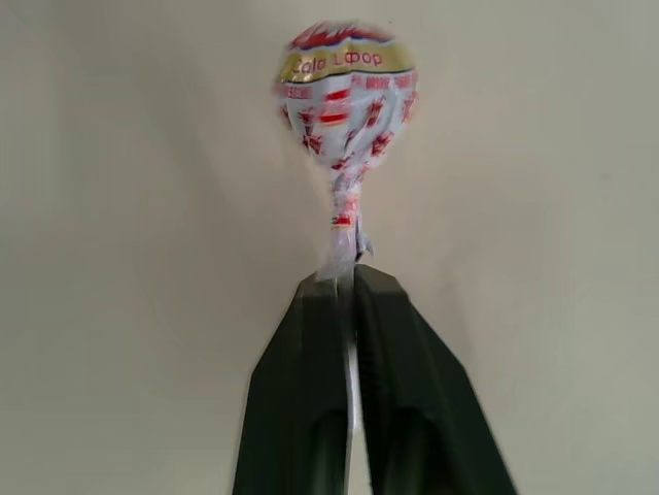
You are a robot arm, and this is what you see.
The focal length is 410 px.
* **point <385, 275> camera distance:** 0.09m.
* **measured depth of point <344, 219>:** 0.10m.
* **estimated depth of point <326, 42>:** 0.09m.
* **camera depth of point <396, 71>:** 0.10m.
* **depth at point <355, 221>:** 0.10m.
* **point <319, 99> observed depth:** 0.09m.
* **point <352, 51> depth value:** 0.09m.
